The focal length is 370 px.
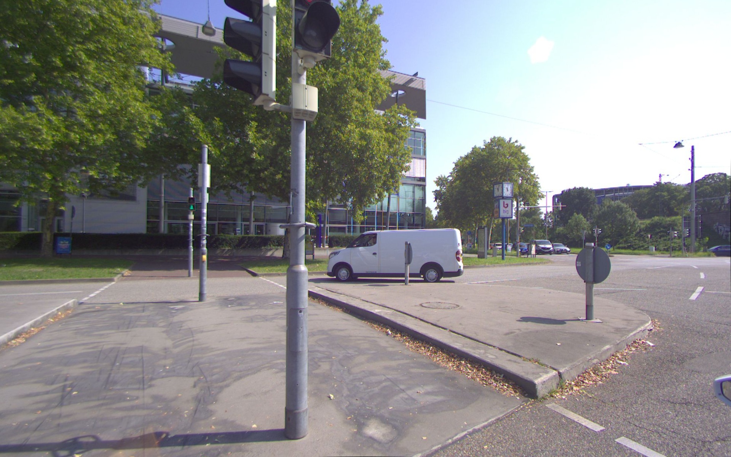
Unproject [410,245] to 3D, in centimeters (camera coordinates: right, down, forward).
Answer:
(149, 47, 1332)

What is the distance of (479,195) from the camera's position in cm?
5044

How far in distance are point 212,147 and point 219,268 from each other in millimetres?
5497

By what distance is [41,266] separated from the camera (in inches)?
622

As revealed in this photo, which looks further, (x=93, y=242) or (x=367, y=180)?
(x=93, y=242)

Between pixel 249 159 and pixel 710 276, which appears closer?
pixel 710 276

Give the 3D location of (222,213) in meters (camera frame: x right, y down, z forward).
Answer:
(-18.46, -2.22, 47.57)

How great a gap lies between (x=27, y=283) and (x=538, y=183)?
2091 inches

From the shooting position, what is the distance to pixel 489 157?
50.4m

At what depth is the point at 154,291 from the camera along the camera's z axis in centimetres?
1025

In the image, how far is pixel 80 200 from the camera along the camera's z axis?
34.5m

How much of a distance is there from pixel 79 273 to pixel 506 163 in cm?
4635

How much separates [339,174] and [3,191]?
3322 cm

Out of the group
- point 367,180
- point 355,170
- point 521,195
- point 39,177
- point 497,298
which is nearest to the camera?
point 497,298

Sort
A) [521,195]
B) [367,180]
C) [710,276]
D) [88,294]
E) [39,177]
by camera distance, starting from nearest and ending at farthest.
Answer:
1. [88,294]
2. [710,276]
3. [39,177]
4. [367,180]
5. [521,195]

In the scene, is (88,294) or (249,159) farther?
(249,159)

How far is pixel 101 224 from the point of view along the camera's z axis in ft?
115

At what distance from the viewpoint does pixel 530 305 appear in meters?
6.93

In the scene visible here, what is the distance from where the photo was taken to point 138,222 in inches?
1437

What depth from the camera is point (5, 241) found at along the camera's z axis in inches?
929

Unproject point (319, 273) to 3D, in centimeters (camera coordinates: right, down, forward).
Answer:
(-211, 177, 1628)

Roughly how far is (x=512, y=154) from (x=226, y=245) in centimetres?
3804

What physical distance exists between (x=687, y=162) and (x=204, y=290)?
2255 inches
